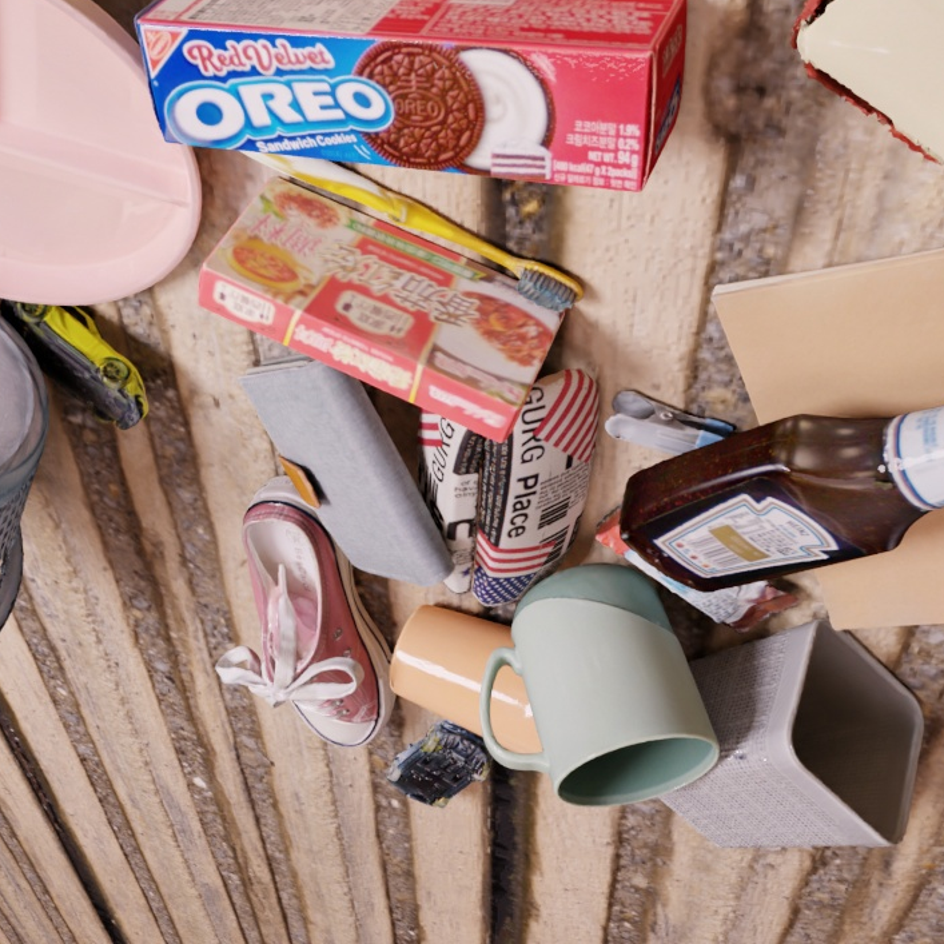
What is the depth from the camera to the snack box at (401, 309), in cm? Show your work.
Edges: (225, 232), (536, 376)
True size parallel to the image plane ≈ 15.5 cm
Apparent size = √((536 - 225)² + (376 - 232)²) = 343 px
Focal length ≈ 1230 px
Depth = focal length × true size / apparent size = 1230 × 15.5 / 343 = 55.6 cm
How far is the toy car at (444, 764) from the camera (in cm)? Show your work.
Edges: (405, 795), (480, 736)
True size parallel to the image plane ≈ 6.8 cm
Apparent size = √((480 - 405)² + (795 - 736)²) = 95 px
Depth = focal length × true size / apparent size = 1230 × 6.8 / 95 = 88.0 cm
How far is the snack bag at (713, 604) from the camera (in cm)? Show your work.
Edges: (599, 523), (790, 607)
True size parallel to the image plane ≈ 10.7 cm
Apparent size = √((790 - 599)² + (607 - 523)²) = 209 px
Depth = focal length × true size / apparent size = 1230 × 10.7 / 209 = 63.0 cm
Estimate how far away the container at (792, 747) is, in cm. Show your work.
Edges: (661, 797), (911, 797)
True size parallel to the image plane ≈ 13.4 cm
Apparent size = 911 - 661 = 250 px
Depth = focal length × true size / apparent size = 1230 × 13.4 / 250 = 65.9 cm
